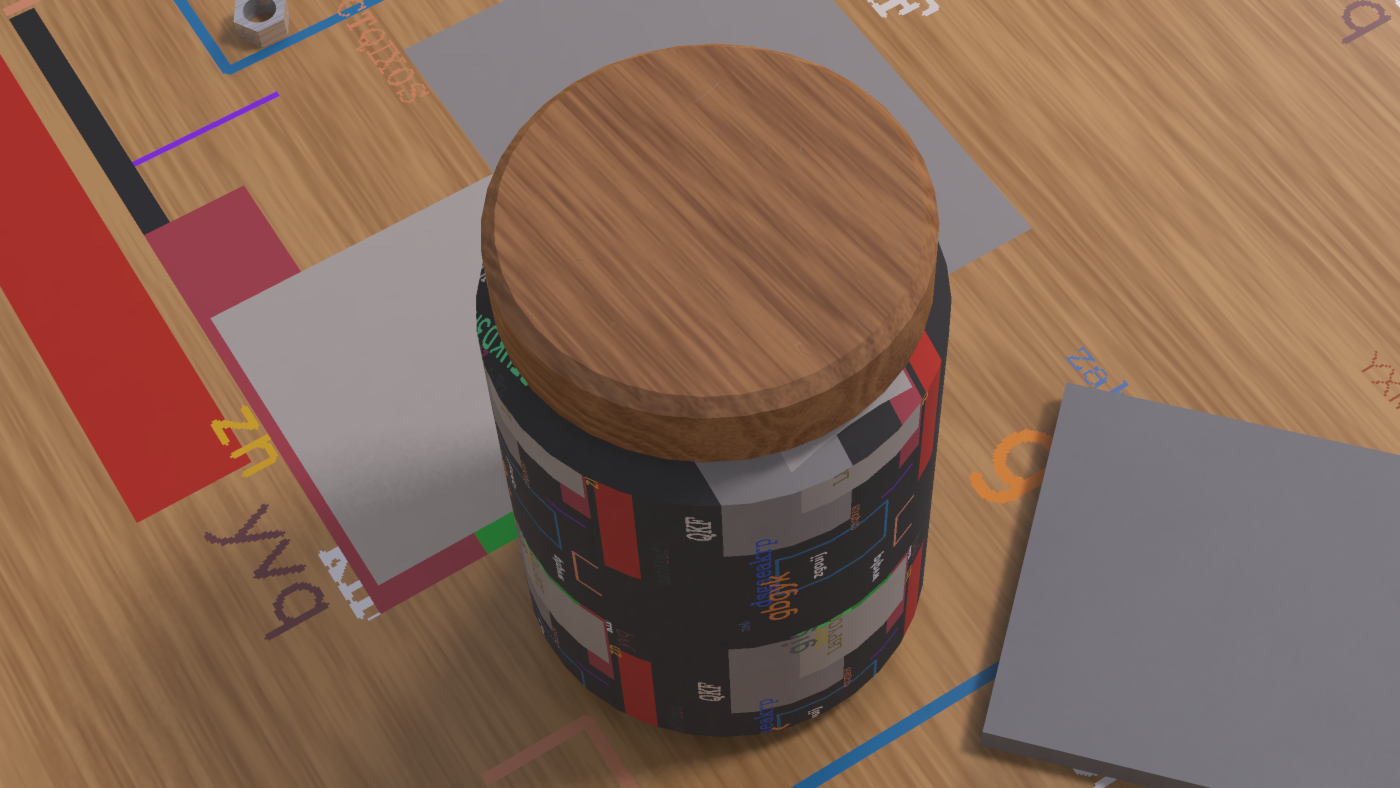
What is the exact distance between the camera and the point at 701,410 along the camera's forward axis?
0.30 metres

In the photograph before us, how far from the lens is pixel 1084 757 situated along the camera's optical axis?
14.90 inches

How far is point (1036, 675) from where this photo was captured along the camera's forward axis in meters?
0.39

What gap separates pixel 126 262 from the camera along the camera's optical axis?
1.444 ft

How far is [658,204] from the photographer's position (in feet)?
1.04

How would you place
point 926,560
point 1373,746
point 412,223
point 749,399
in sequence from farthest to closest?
point 412,223 → point 926,560 → point 1373,746 → point 749,399

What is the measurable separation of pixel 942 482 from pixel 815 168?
4.11 inches

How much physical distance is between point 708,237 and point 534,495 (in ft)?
0.16

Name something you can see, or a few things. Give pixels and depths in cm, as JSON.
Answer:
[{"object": "jar", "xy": [717, 381], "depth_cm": 30.3}]

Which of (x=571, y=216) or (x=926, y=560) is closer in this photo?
(x=571, y=216)

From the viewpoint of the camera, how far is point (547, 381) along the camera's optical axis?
312mm

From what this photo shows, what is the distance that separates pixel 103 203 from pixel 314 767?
12.3 cm

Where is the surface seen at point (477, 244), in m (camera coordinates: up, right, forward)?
(0.027, -0.041, 0.440)

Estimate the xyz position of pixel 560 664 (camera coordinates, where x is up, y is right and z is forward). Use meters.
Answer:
(-0.044, -0.023, 0.395)

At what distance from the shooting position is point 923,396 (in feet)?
1.06

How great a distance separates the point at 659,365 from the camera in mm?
305

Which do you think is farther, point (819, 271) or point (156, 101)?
point (156, 101)

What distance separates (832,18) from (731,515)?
0.17 m
